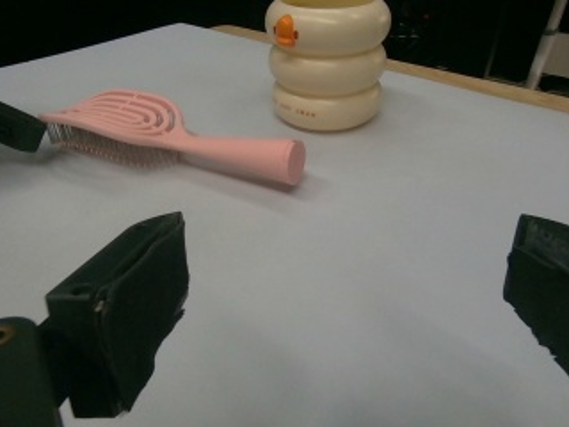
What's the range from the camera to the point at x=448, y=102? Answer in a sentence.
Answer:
In this image, the depth of the point at x=448, y=102 is roughly 37.7 cm.
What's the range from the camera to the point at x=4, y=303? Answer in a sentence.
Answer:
In this image, the depth of the point at x=4, y=303 is roughly 21.0 cm.
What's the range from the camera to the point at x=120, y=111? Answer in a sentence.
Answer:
In this image, the depth of the point at x=120, y=111 is roughly 31.3 cm.
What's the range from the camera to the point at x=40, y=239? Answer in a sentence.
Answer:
In this image, the depth of the point at x=40, y=239 is roughly 24.9 cm.
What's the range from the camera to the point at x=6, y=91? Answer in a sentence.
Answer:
In this image, the depth of the point at x=6, y=91 is roughly 45.1 cm.
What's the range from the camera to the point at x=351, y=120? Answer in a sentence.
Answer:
In this image, the depth of the point at x=351, y=120 is roughly 32.4 cm.
